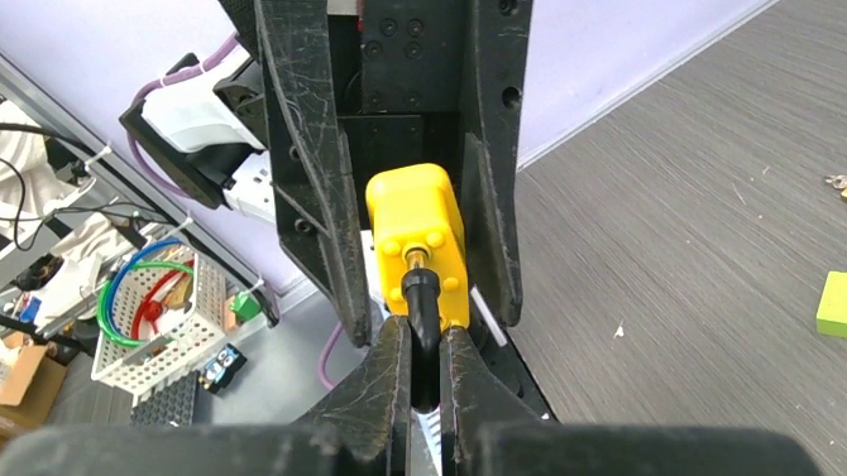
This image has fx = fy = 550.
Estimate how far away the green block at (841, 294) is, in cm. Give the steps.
True span ≈ 5.5 cm
Edge pixels: (833, 335), (846, 273)
Span in pixels = √((846 − 833)² + (335 − 273)²) = 63 px
Depth = focal length × true span ÷ span in pixels = 550 × 5.5 ÷ 63 = 48.0 cm
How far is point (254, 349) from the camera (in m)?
0.82
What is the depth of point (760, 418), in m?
0.45
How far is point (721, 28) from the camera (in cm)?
76.9
